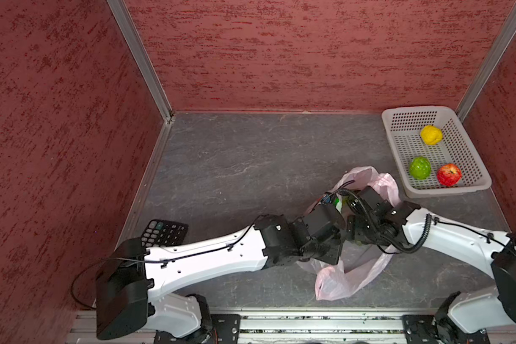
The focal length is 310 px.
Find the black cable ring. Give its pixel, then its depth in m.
(361, 342), 0.732 m
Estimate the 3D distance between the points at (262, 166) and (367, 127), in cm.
44.1
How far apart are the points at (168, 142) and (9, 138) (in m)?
0.560
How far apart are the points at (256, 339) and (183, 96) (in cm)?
89.0
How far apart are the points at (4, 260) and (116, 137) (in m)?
0.424
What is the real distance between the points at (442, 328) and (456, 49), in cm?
84.9
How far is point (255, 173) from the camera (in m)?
1.059
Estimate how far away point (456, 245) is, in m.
0.531
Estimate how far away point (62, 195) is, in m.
0.721
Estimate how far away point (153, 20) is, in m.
0.968
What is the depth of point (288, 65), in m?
1.094
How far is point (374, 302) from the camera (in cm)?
80.2
